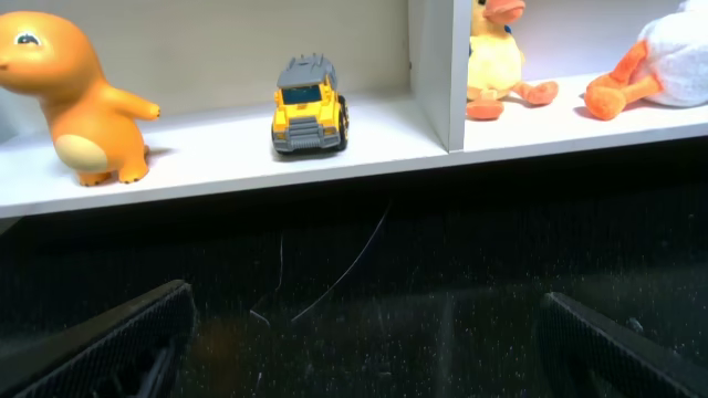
Is the spot at pixel (524, 77) farther from the camera than the spot at pixel (68, 40), or is it the other way around?
The spot at pixel (524, 77).
How do the spot at pixel (218, 249) and the spot at pixel (562, 290) compare, which is closer to the camera?
The spot at pixel (562, 290).
distance camera the spot at pixel (398, 261)
[centimetres]
32.8 cm.
From where this photo was taken, how far away is the spot at pixel (45, 325), in centimetres?
31.6 cm.
how far away is the spot at pixel (422, 331) from the camera in this shot
[centimetres]
26.5 cm.
Distance from the spot at pixel (562, 290) to the spot at pixel (422, 331), in centimetres?
11.7 cm.
